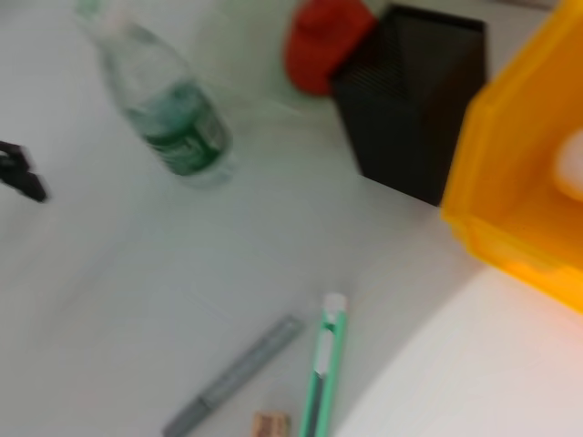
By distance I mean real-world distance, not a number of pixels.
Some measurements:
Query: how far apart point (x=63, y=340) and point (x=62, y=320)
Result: 18 mm
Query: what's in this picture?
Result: a blurry view of a pale surface with a clear bottle with a green label, a black container, something red, an orange-yellow bin and a couple of pen-like items.
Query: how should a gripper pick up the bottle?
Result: close gently around its middle so the thin, clear sides don't get crushed.
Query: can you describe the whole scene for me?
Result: it's a blurry, tilted view of a whitish surface with a few things spread over it. a clear bottle with a green label is at the upper left, with a red object and a black box-like container near the top and an orange-yellow bin at the right. a grey stick-like item and a green and white pen-like one lie near the bottom, next to a small brownish piece.
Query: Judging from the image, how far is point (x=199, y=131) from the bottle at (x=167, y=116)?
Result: 28 mm
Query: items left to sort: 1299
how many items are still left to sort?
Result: 1299 items
